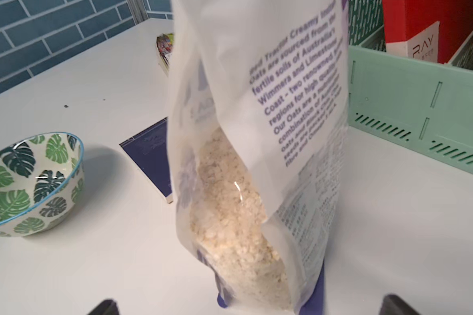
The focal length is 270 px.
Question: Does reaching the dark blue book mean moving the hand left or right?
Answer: left

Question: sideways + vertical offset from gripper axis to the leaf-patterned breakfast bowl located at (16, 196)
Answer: left 25.3 cm / down 8.4 cm

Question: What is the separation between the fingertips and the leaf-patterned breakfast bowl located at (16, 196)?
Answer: 32.4 cm

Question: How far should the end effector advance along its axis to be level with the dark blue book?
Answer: 25.7 cm

